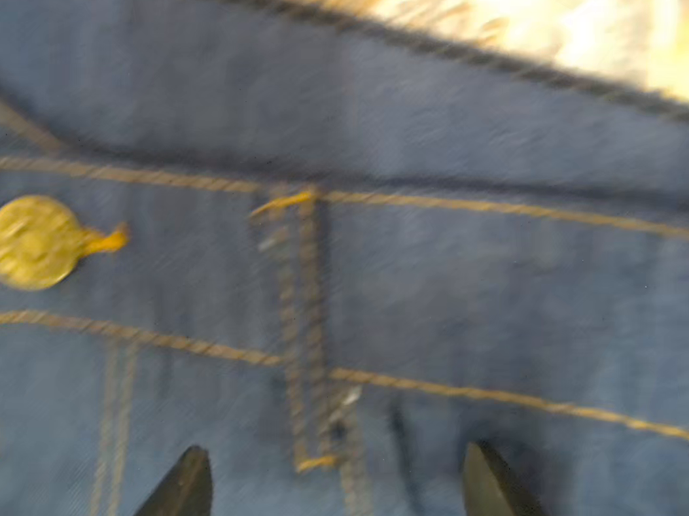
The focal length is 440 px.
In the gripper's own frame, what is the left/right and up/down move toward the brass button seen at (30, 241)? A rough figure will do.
7 centimeters to the left; 3 centimeters up
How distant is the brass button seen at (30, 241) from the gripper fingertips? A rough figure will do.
9 centimeters
